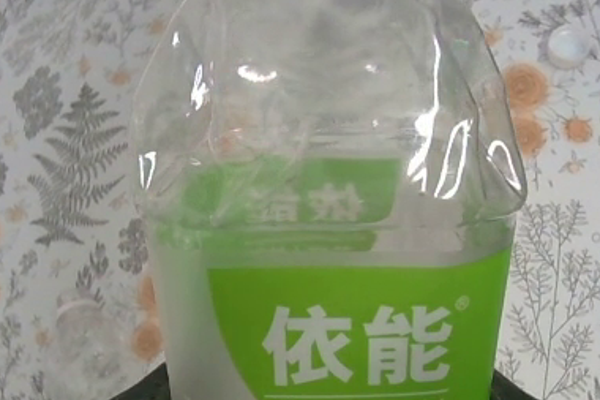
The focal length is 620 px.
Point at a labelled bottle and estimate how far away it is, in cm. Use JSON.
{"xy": [330, 179], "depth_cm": 8.0}
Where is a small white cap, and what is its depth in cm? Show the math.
Pixel: (570, 46)
Endpoints: (547, 47), (589, 47)
Size in pixels = 589 - 547 = 42 px
True size: about 3.2 cm
Distance = focal length * true size / size in pixels = 620 * 3.2 / 42 = 47.2 cm
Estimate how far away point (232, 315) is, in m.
0.084
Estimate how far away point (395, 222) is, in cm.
8.1
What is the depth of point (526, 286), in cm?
43.8
